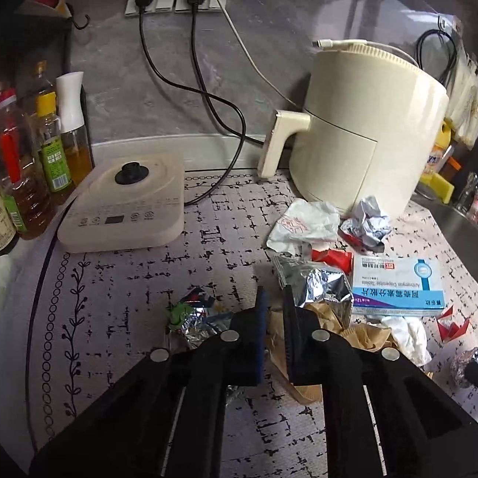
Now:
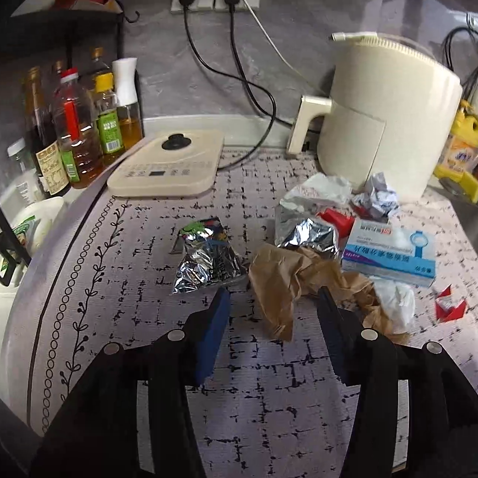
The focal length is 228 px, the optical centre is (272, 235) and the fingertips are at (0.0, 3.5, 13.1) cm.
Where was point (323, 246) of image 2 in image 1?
[338, 297]
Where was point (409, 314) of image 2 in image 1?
[424, 348]
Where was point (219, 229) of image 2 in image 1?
[211, 301]
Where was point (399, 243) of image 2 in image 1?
[404, 277]
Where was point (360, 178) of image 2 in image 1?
[347, 202]
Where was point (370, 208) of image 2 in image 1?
[361, 236]
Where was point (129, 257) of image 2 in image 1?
[104, 338]
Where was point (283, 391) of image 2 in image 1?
[324, 455]
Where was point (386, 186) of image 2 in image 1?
[379, 212]
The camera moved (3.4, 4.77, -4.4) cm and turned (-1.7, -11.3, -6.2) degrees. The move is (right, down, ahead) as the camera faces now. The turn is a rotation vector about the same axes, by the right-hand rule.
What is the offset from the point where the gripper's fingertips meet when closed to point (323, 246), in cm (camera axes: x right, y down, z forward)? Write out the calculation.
In image 1: (338, 297)
Lens distortion: small
Corrected for the turn = (338, 297) rotated by (1.7, 11.3, 6.2) degrees = (382, 304)
Parallax in x = 382 - 323 = 59 px
Pixels from centre = 382 - 272 = 110 px
Depth = (focal length * move right - pixels from centre * move ahead) / parallax = (228 * 3.4 - 110 * (-4.4)) / 59 = (775.2 - (-484)) / 59 = 1259.2 / 59 = 21.3 cm
Right of the camera = (x - centre x) * depth / focal length = (323 - 272) * 21.3 / 228 = 4.8 cm
Down from the camera = (y - centre y) * depth / focal length = (246 - 235) * 21.3 / 228 = 1.0 cm
From the fingertips = (right, down, depth) - fingertips = (4.8, 1.0, 21.3) - (0.0, 3.5, 13.1) = (4.8, -2.5, 8.2) cm
Between the fingers? no
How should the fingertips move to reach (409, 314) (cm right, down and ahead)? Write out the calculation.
In image 1: (424, 348)
Lens distortion: too large to triangulate
Depth by eye: about 18.3 cm
Right of the camera: about 13.4 cm
Down from the camera: about 7.7 cm
From the fingertips = (right, down, depth) - fingertips = (13.4, 7.7, 18.3) - (0.0, 3.5, 13.1) = (13.4, 4.2, 5.2) cm
Between the fingers? no
